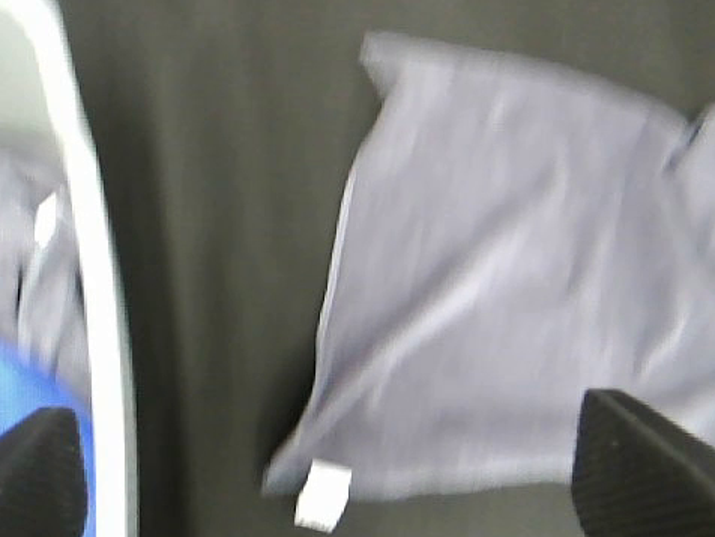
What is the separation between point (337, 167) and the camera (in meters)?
0.52

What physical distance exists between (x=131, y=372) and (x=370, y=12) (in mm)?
315

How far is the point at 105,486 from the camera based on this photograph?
0.973ft

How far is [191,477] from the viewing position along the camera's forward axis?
447 millimetres

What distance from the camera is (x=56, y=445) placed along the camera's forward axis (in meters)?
0.10

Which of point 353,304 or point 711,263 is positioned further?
point 711,263

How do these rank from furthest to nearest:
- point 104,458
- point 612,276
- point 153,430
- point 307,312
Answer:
point 612,276 → point 307,312 → point 153,430 → point 104,458

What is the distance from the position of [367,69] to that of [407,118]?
0.160ft

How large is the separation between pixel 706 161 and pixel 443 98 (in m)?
0.20

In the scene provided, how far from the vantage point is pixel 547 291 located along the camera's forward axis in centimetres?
51.8

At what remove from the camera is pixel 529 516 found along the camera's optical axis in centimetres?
48.1

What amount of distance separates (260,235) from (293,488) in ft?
0.53

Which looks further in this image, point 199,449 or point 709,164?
point 709,164

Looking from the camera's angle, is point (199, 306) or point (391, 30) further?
point (391, 30)

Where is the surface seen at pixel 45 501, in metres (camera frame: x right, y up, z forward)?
(-0.043, -0.032, 0.102)

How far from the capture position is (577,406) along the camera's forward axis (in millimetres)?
498

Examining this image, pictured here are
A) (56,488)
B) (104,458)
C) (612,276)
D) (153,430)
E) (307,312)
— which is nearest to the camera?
(56,488)

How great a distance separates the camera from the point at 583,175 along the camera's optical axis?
0.55 metres

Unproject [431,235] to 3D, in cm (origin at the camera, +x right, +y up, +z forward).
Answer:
(5.1, 2.3, 51.5)

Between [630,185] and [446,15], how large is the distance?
0.18 metres

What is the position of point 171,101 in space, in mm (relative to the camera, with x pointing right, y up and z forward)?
(-128, 115, 506)

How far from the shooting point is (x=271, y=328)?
1.568 feet

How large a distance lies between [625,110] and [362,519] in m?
0.35
